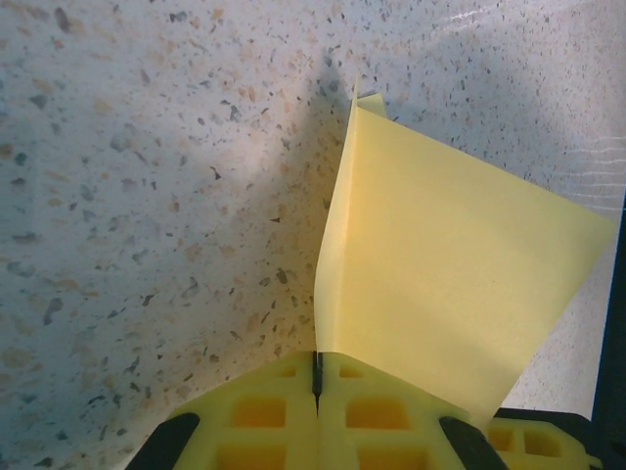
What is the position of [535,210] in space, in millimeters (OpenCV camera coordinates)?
(70, -8, 119)

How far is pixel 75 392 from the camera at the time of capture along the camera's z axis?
74mm

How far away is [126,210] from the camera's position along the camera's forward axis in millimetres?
77

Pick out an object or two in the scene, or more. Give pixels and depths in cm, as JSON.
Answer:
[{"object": "paper", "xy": [441, 264], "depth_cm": 12.0}]

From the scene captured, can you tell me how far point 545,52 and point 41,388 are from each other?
0.30 m

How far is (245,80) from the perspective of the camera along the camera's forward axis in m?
0.09

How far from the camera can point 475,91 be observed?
177mm

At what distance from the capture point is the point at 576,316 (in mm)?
385

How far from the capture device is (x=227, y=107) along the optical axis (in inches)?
3.55

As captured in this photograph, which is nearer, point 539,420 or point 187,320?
point 187,320

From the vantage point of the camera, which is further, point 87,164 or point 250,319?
point 250,319

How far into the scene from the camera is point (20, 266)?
66mm

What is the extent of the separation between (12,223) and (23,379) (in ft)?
0.09

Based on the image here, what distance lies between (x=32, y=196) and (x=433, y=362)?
0.12m

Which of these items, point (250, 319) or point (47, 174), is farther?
point (250, 319)

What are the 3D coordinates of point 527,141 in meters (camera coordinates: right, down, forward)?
(0.131, -0.057, 0.231)

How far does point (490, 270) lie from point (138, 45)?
113mm

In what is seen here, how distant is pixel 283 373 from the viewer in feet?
0.26
